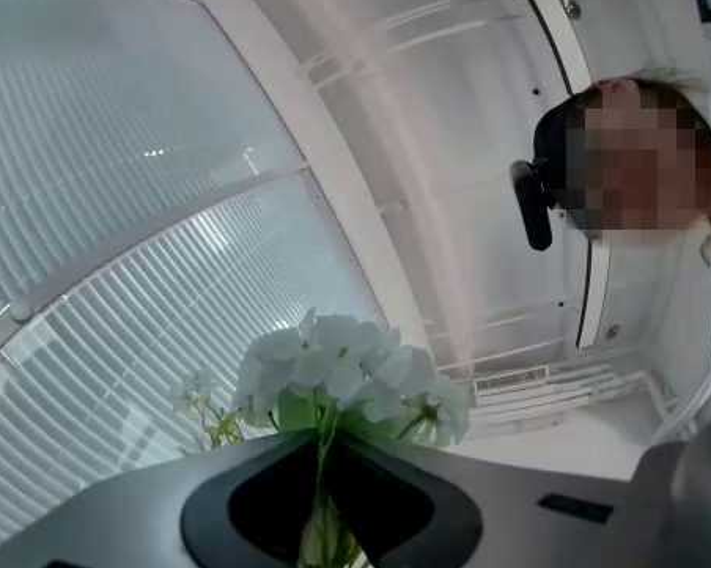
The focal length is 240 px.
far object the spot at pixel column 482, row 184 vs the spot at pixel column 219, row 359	the spot at pixel column 482, row 184
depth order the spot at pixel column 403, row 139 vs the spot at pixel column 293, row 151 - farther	the spot at pixel column 403, row 139
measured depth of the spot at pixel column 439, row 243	2.358 meters
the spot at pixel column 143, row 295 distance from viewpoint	0.319 meters
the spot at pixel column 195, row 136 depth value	0.520 meters
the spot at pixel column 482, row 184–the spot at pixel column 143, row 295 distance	2.467 meters
